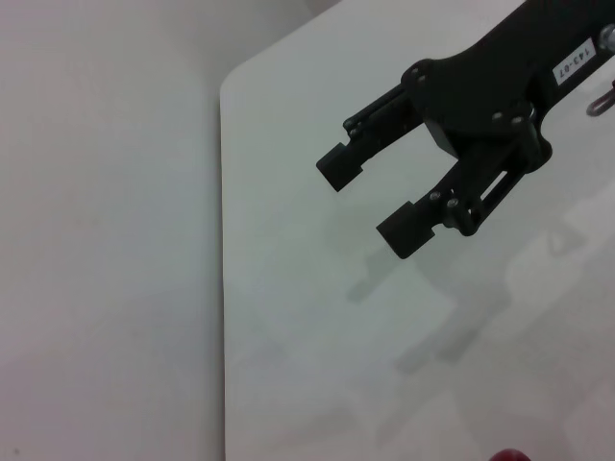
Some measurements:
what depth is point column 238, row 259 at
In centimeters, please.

It's about 48.7 centimeters away.

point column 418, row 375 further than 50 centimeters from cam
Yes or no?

no

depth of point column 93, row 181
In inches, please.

The depth is 17.2 inches.

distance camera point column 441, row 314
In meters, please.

0.355 meters, roughly.

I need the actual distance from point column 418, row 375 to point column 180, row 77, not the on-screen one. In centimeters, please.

Straight line: 39.0 centimeters.

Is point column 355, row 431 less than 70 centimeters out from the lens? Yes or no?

yes

